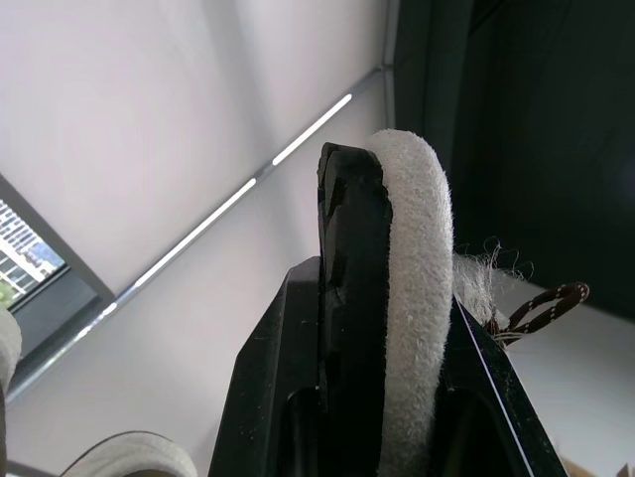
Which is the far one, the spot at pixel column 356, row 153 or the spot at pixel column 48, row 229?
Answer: The spot at pixel column 48, row 229.
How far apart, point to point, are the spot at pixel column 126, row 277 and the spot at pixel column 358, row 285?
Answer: About 116.3 cm.
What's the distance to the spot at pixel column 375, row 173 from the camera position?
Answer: About 7.2 cm.
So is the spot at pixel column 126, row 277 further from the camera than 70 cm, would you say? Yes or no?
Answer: Yes.
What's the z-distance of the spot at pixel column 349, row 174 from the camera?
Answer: About 7.2 cm.
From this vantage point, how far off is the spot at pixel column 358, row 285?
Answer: About 6.3 cm.
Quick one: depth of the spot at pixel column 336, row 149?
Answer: About 8.0 cm.
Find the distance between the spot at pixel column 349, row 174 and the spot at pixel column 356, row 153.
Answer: About 0.8 cm.
